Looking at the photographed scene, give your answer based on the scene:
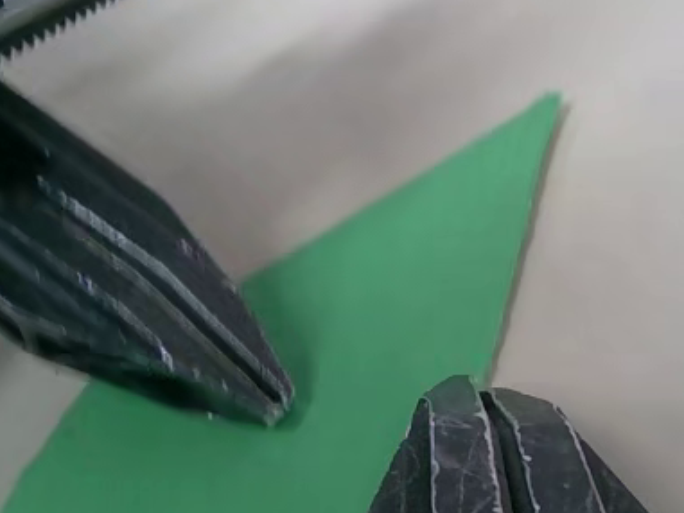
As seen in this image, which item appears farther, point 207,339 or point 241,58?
point 241,58

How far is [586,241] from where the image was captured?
0.123 m

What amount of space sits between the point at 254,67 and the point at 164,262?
8.7cm

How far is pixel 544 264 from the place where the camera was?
0.122 meters

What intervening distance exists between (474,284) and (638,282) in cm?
2.8

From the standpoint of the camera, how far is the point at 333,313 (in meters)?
0.129

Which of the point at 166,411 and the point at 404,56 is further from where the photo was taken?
the point at 404,56

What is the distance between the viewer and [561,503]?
0.207ft

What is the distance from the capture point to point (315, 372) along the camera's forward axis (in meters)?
0.122

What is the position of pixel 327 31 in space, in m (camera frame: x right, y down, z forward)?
(-0.003, -0.059, 0.191)

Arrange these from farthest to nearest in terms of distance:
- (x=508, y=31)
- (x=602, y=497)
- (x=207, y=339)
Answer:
(x=508, y=31) > (x=207, y=339) > (x=602, y=497)

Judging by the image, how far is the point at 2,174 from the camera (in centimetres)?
12.4

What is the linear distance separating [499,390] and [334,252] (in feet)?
0.195

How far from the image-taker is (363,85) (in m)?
0.173

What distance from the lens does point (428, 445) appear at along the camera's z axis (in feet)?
0.241

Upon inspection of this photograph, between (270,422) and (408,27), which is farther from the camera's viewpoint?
(408,27)

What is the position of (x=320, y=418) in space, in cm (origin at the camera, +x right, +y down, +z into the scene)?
(-0.3, 2.7, 11.6)

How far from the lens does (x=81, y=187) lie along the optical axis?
0.124 m

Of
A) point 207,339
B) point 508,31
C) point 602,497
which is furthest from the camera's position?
point 508,31

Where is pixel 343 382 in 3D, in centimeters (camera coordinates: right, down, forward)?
(0.0, 2.1, 11.8)

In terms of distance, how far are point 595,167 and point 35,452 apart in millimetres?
117

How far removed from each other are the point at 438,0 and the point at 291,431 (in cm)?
12.3

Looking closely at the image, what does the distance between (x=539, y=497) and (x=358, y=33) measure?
0.148 meters
